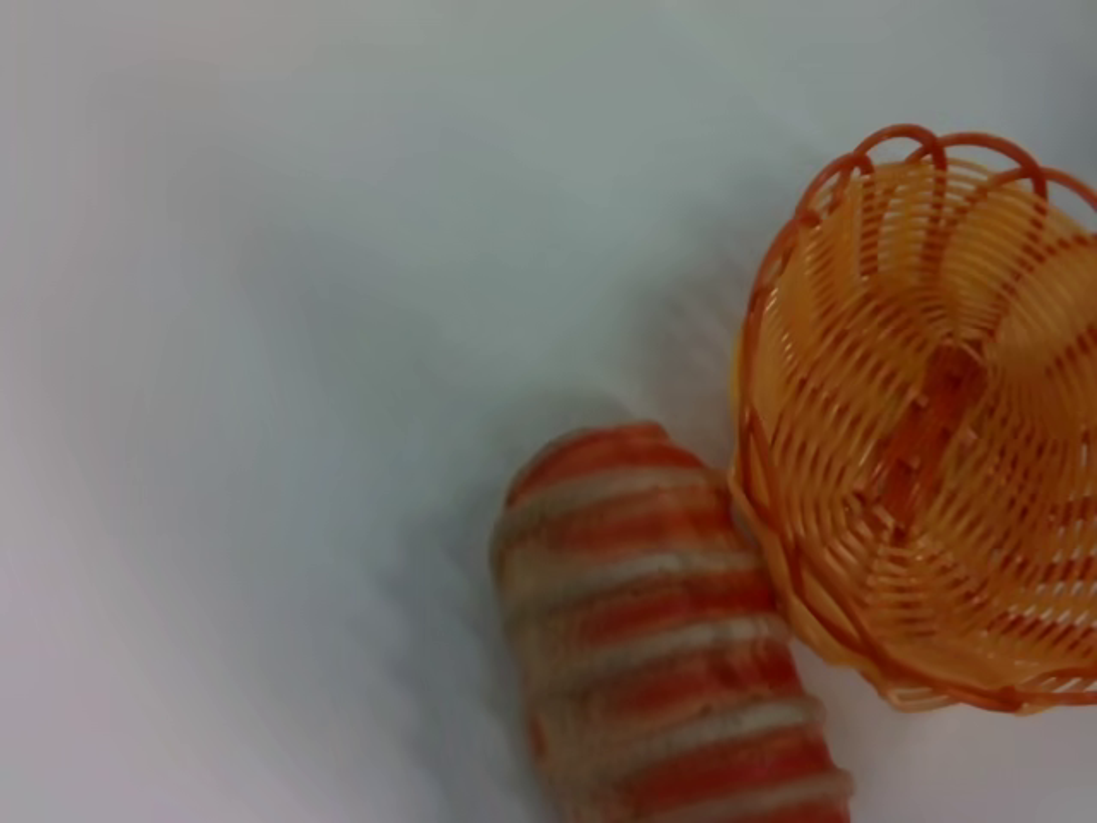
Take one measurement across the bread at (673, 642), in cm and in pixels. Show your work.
Physical size ≈ 5.9 cm
Edges: (521, 703), (774, 602)
Size in the image = sqrt((774 - 521)^2 + (703 - 602)^2) = 272 px
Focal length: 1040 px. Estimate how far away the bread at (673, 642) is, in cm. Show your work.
Depth = focal length * physical size / size in the image = 1040 * 5.9 / 272 = 22.6 cm
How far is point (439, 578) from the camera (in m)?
0.241
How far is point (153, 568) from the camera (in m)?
0.223
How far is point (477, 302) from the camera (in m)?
0.281
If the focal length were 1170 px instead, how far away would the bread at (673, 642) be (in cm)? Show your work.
Depth = focal length * physical size / size in the image = 1170 * 5.9 / 272 = 25.4 cm
